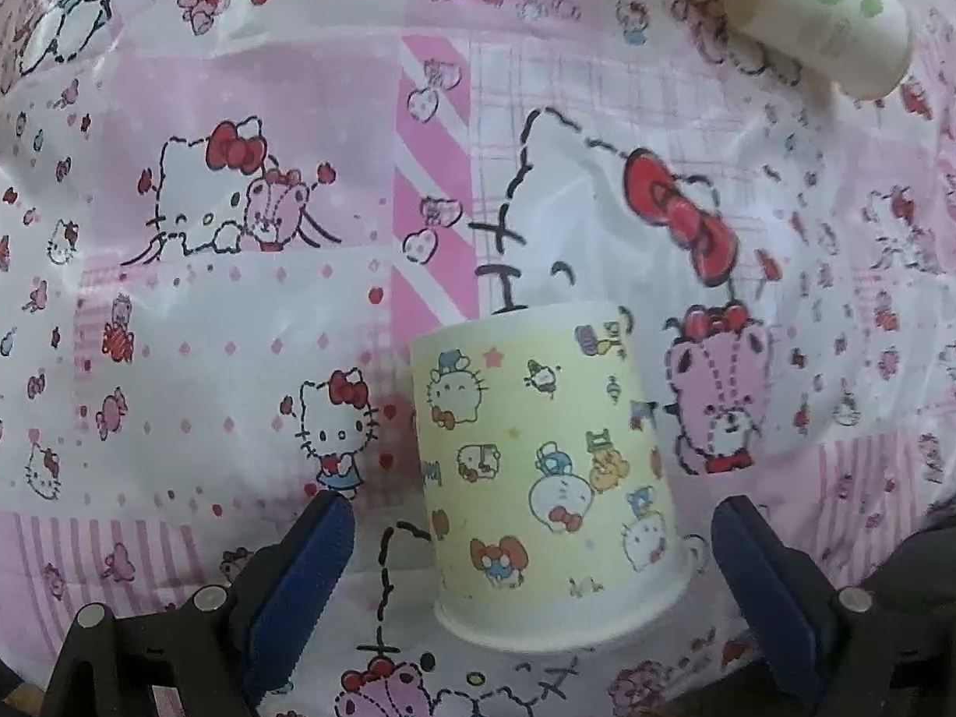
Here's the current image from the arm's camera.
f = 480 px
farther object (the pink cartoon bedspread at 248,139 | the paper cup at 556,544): pink cartoon bedspread
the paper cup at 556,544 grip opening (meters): 0.056
